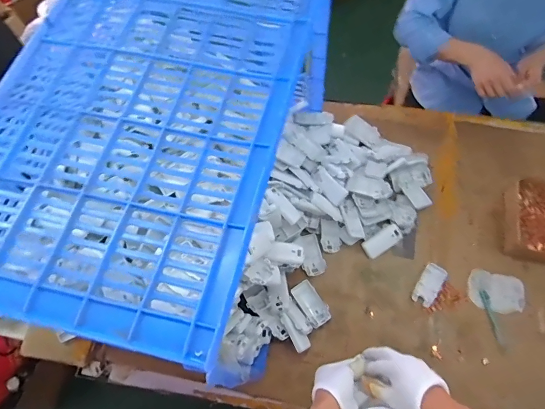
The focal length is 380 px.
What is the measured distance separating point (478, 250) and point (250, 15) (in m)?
0.650

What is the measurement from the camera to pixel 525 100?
3.479 ft

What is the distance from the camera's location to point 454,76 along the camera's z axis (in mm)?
1067

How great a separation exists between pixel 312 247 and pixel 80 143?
51.3cm

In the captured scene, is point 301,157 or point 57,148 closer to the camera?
point 57,148

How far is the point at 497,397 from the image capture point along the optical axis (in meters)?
0.703

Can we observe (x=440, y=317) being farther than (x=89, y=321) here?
Yes

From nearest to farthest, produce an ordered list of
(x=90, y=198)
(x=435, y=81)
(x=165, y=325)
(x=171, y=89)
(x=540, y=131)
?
(x=165, y=325)
(x=90, y=198)
(x=171, y=89)
(x=540, y=131)
(x=435, y=81)

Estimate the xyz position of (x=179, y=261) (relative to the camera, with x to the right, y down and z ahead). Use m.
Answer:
(-0.104, 0.065, 0.439)

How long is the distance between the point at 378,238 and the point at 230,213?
1.572ft

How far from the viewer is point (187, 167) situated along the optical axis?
49.0 centimetres

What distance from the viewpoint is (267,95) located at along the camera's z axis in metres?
0.518

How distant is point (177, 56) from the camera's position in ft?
1.844

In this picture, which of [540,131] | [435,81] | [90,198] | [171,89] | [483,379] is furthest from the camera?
[435,81]

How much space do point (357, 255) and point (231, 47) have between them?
0.502 metres

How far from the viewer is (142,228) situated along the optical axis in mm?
458

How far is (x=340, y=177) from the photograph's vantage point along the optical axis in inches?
33.53

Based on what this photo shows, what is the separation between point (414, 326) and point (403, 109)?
53.9 cm

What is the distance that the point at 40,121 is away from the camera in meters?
0.536

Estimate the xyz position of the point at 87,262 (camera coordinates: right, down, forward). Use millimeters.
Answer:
(-207, 65, 441)

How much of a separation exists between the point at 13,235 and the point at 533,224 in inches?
36.84

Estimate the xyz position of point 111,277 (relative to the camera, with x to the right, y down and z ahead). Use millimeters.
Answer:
(-177, 80, 433)

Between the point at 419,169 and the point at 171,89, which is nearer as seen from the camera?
the point at 171,89
